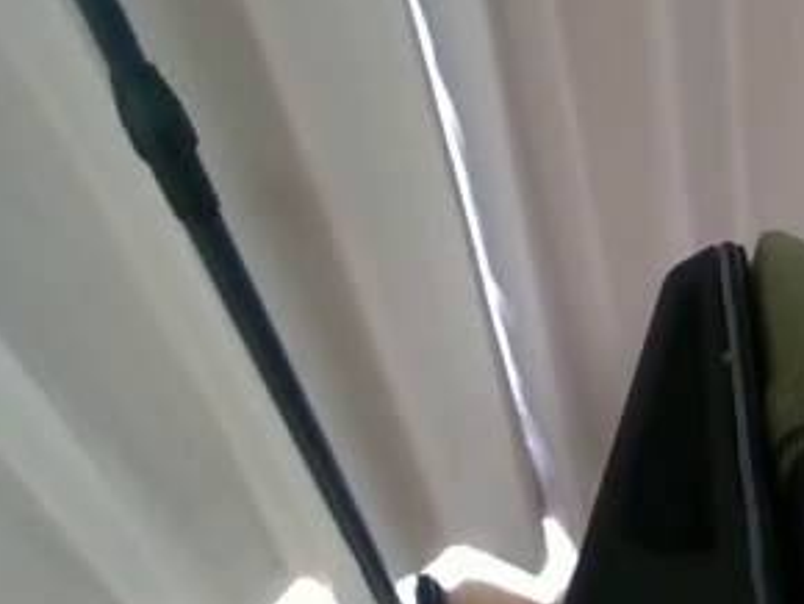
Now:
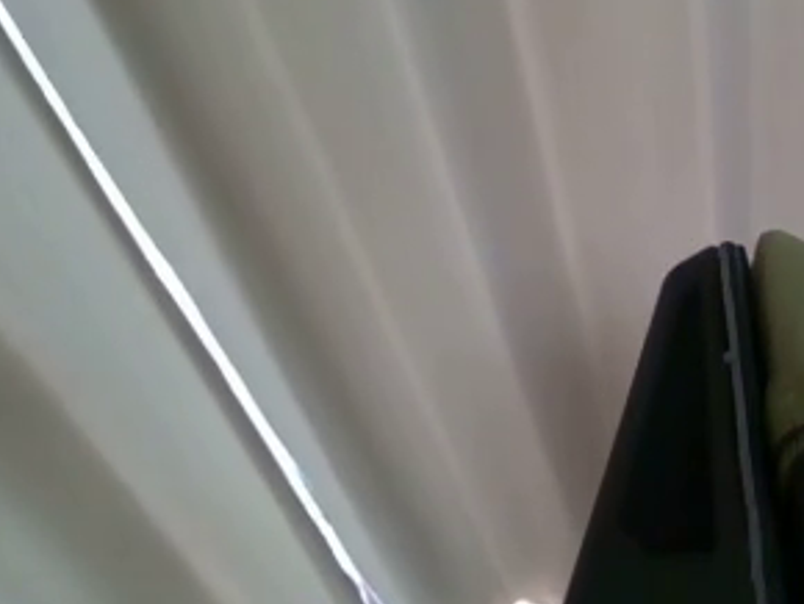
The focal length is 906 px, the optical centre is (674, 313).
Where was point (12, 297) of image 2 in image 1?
[324, 122]
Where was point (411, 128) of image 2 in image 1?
[646, 8]
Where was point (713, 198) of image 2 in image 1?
out of view
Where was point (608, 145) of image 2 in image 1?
[786, 49]
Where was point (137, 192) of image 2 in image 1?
[448, 32]
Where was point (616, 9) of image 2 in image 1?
out of view
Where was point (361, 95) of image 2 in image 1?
out of view
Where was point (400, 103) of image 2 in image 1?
out of view
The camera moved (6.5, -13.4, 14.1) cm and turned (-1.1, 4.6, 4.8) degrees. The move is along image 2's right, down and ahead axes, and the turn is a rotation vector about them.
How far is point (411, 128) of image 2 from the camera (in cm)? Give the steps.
In image 1: (646, 8)
Lens distortion: small
Corrected for the turn = (646, 8) rotated by (1.1, -4.6, -4.8) degrees = (546, -7)
Parallax in x = 546 - 411 = 135 px
Pixels from centre = 546 - 674 = -128 px
Depth = (focal length · move right - pixels from centre · move ahead) / parallax = (906 · 6.5 - (-128) · 14.1) / 135 = (5889 - (-1804.8)) / 135 = 7693.8 / 135 = 57.0 cm
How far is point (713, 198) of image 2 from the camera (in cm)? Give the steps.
In image 1: out of view, so can't triangulate
Depth by eye ≈ 71.8 cm
